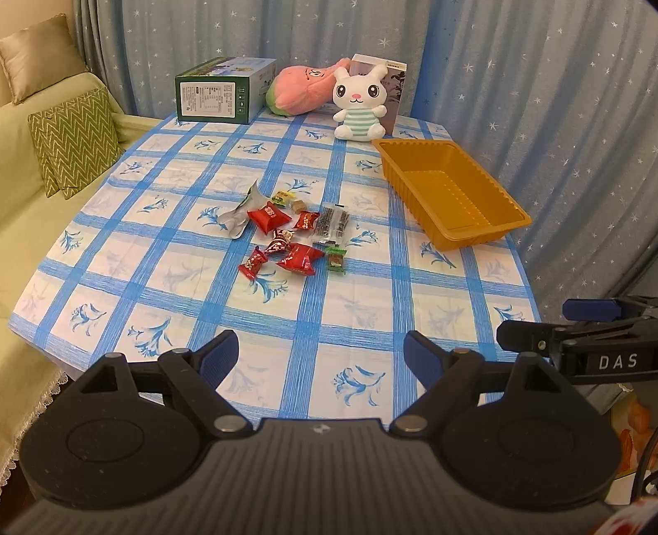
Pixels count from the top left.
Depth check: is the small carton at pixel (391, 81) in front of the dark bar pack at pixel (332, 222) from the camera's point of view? No
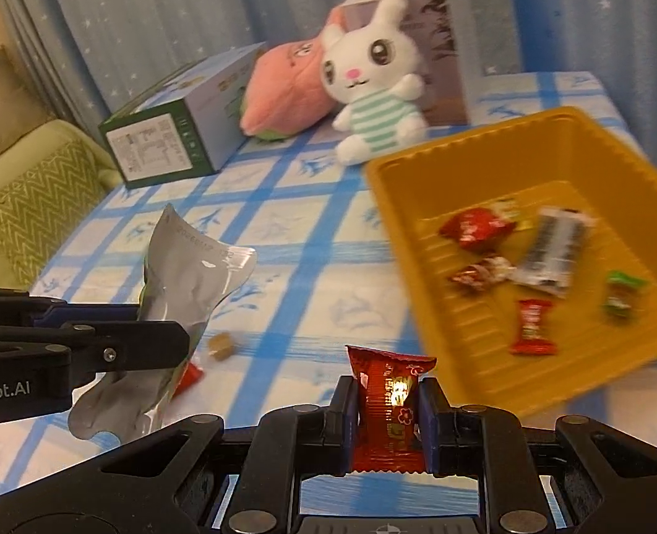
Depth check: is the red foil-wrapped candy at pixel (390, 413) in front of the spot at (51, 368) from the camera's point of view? No
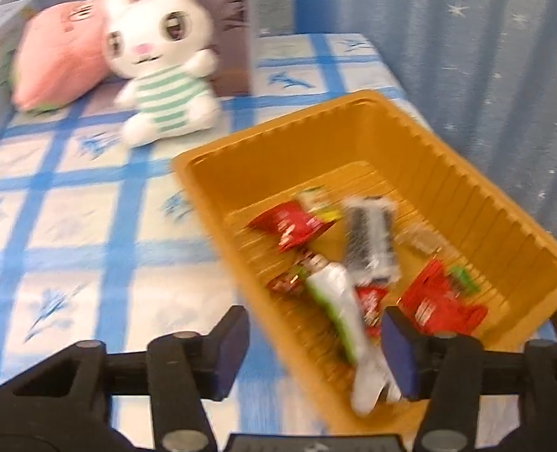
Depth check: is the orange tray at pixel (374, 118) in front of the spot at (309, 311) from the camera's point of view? No
